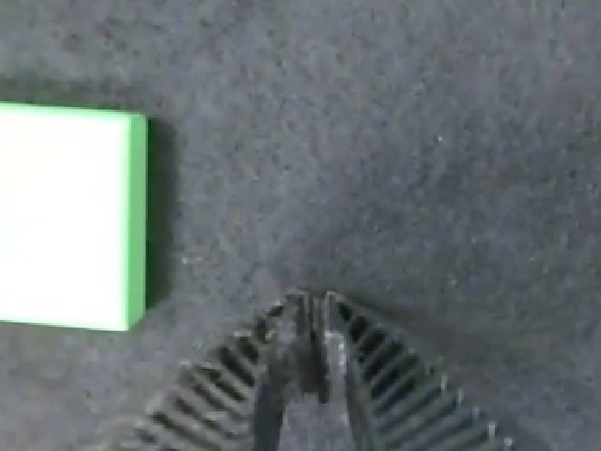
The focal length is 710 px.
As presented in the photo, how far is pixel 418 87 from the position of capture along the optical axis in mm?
115

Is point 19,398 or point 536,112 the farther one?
point 19,398

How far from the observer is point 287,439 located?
0.132 meters

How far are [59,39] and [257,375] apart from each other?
0.066 metres

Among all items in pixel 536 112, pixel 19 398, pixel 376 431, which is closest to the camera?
pixel 376 431

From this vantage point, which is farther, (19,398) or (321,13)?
(19,398)

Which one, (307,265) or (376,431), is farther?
(307,265)

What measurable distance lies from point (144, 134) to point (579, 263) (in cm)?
7.7

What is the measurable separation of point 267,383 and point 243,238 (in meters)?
0.030

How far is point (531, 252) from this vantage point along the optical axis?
0.117m

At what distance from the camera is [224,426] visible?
9.4 centimetres

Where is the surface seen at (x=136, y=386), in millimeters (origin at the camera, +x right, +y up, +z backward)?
(-30, -29, -133)

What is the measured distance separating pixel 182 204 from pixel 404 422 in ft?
0.181

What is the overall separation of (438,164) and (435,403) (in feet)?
0.134

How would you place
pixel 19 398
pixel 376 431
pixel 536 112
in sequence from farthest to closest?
1. pixel 19 398
2. pixel 536 112
3. pixel 376 431

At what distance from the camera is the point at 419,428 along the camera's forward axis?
3.62 inches

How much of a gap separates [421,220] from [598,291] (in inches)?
1.28

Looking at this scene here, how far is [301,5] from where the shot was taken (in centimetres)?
11.5

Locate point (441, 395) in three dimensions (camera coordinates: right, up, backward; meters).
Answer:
(0.020, -0.024, -0.097)

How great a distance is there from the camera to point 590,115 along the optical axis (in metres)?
0.111

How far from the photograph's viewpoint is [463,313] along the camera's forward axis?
0.121 meters

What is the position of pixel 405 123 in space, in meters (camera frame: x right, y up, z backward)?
(0.017, 0.017, -0.116)

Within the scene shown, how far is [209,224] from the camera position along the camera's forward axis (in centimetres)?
12.5
